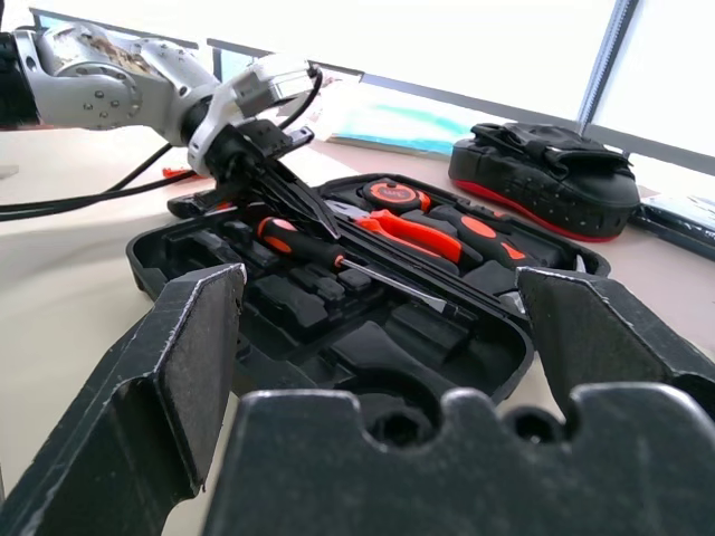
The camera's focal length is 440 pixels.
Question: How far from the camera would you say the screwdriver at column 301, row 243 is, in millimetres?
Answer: 324 mm

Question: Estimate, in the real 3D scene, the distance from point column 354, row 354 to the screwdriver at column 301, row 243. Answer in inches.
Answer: 4.7 in

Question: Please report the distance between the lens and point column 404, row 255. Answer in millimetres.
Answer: 321 mm

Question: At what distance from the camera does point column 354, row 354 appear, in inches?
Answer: 9.1 in

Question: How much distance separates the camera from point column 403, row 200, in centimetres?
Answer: 42.0 cm

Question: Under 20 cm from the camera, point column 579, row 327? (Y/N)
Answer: Y

